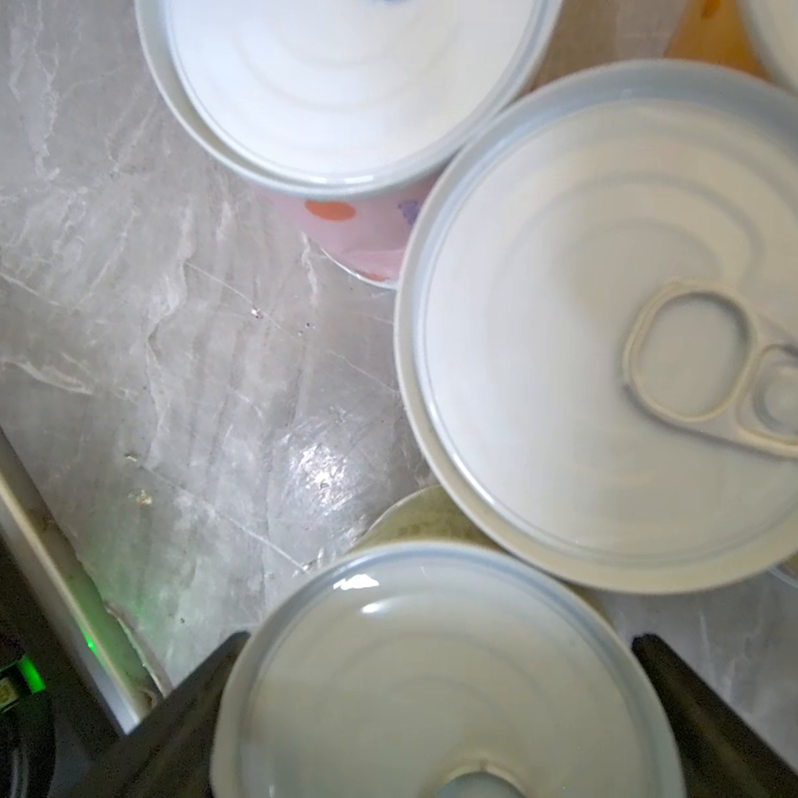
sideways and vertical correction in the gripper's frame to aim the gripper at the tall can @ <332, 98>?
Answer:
left 0.018 metres, up 0.097 metres
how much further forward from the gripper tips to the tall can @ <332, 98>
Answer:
0.025 metres
